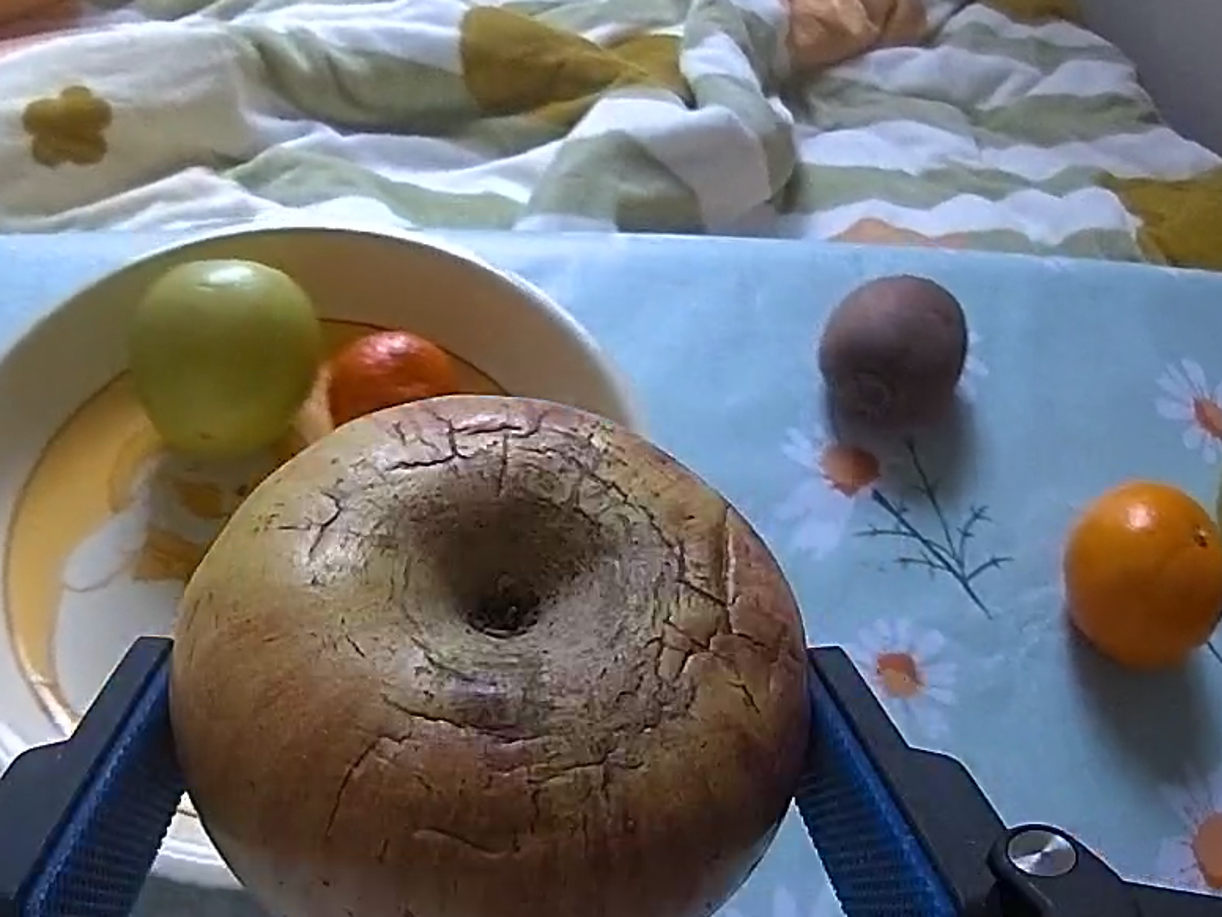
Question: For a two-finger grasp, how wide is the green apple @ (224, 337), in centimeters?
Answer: About 5.3 cm, judging by the image.

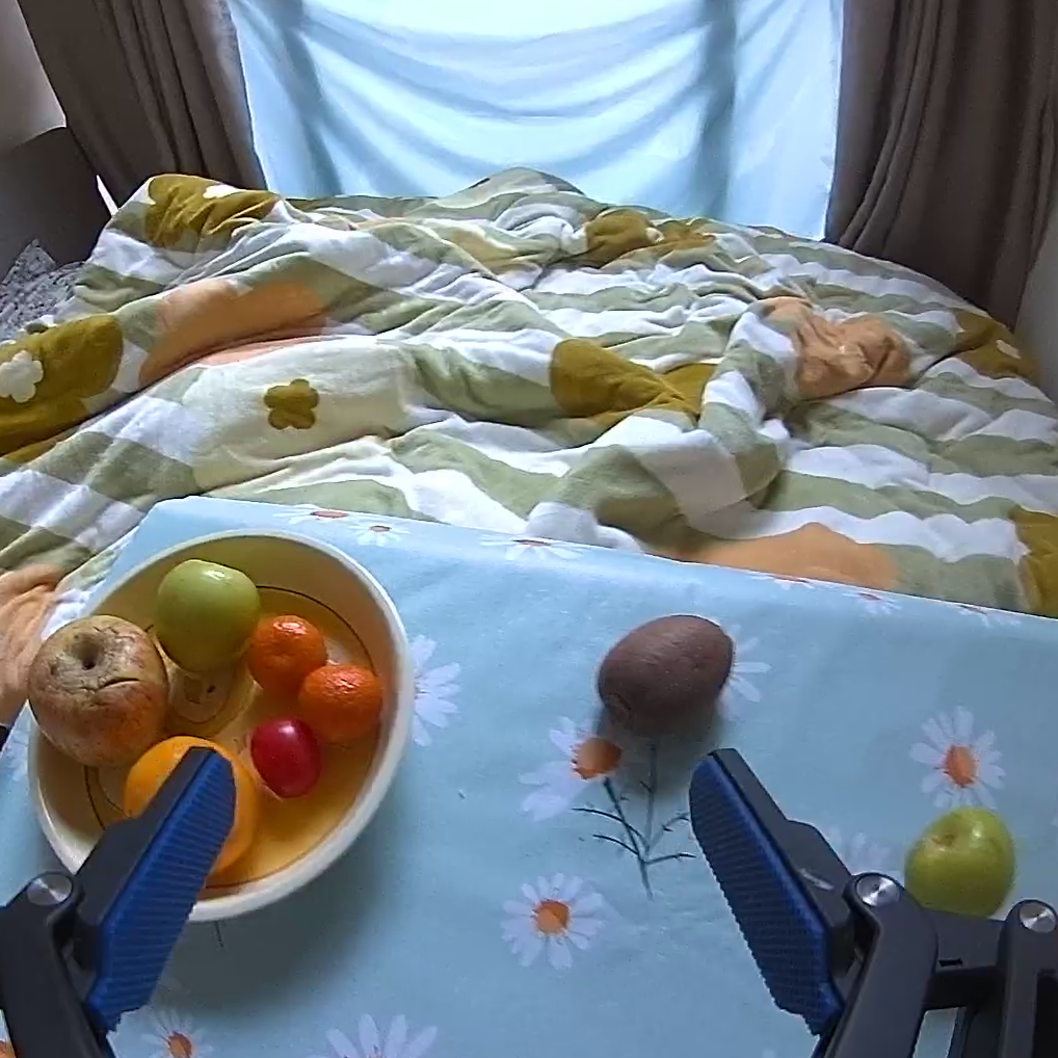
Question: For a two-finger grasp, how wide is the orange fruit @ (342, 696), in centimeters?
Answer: About 3.8 cm, judging by the image.

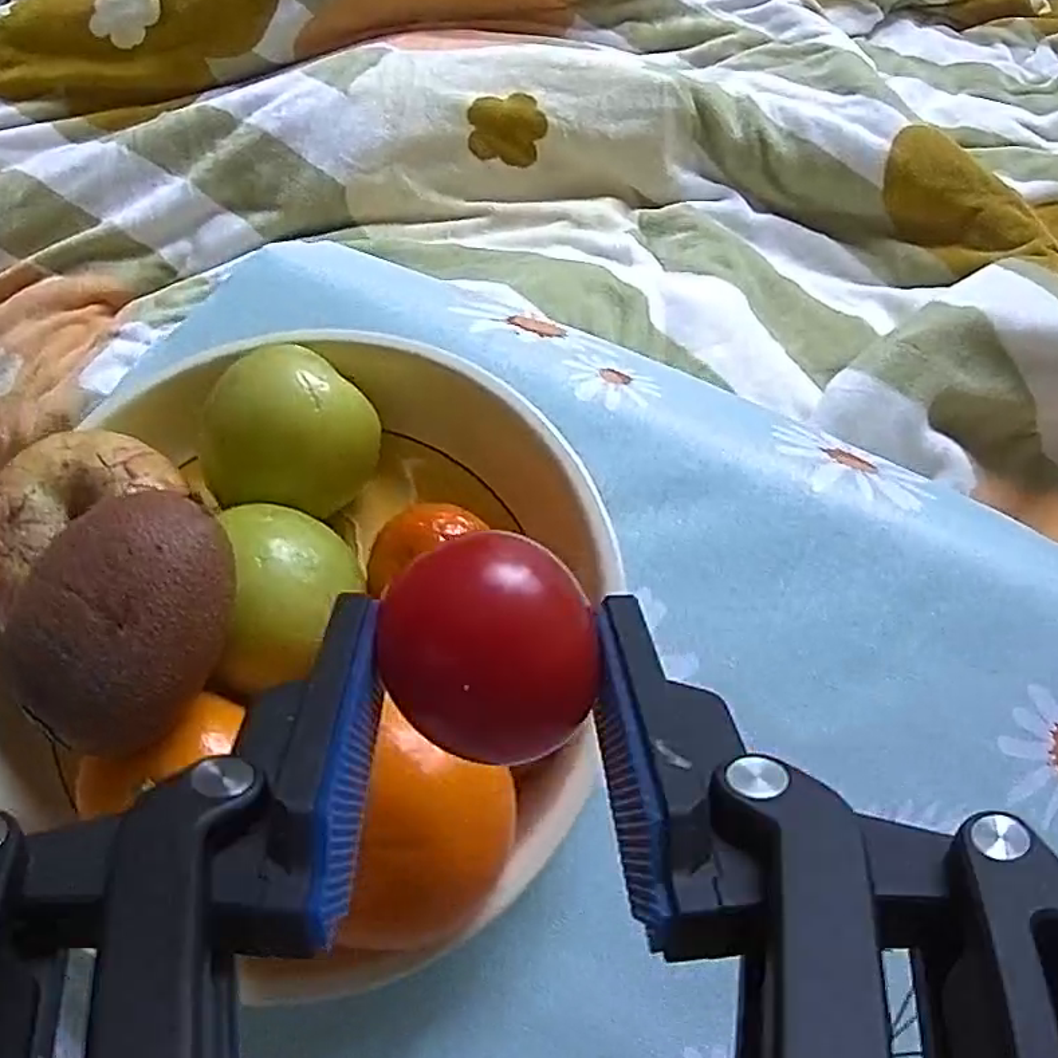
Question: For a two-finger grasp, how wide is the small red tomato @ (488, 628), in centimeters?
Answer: About 2.9 cm, judging by the image.

